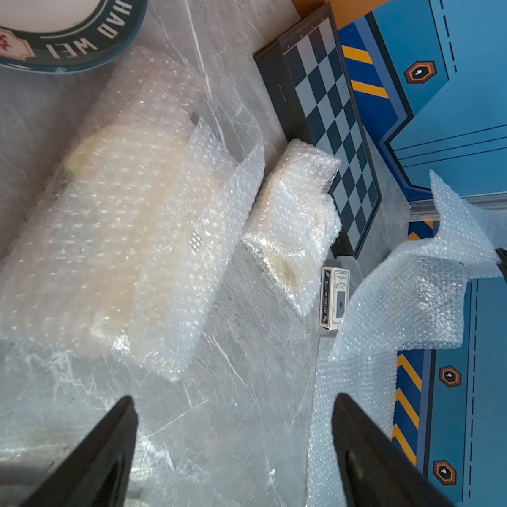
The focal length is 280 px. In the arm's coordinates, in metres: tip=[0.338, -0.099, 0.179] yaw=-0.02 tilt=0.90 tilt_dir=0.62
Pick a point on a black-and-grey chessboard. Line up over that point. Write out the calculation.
Black-and-grey chessboard: pixel (303, 69)
Spot straight below the gripper: (107, 340)
Offset right in the picture ≈ 0.234 m
Offset up in the picture ≈ 0.262 m
Picture right, in the arm's axes = (cos(yaw), sin(yaw)) = (cos(-0.02), sin(-0.02)) = (1.000, -0.020)
Picture up, in the arm's axes = (-sin(yaw), cos(yaw)) = (0.020, 1.000)
Move = offset right × picture right + offset up × picture up = 0.234 × (1.000, -0.020) + 0.262 × (0.020, 1.000) = (0.239, 0.257) m
New position = tip + move = (0.338, -0.099) + (0.239, 0.257) = (0.577, 0.158) m
Length of the move = √(0.239² + 0.257²) = 0.351 m
Already lined up (within 0.02 m)? 0.351 ≥ 0.02, so no
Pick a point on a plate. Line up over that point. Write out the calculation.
Plate: pixel (44, 36)
Spot straight below the gripper: (107, 340)
Offset right in the picture ≈ -0.026 m
Offset up in the picture ≈ 0.185 m
Picture right, in the arm's axes = (cos(yaw), sin(yaw)) = (cos(-0.02), sin(-0.02)) = (1.000, -0.020)
Picture up, in the arm's axes = (-sin(yaw), cos(yaw)) = (0.020, 1.000)
Move = offset right × picture right + offset up × picture up = -0.026 × (1.000, -0.020) + 0.185 × (0.020, 1.000) = (-0.022, 0.186) m
New position = tip + move = (0.338, -0.099) + (-0.022, 0.186) = (0.316, 0.087) m
Length of the move = √((-0.022)² + 0.186²) = 0.187 m
Already lined up (within 0.02 m)? 0.187 ≥ 0.02, so no
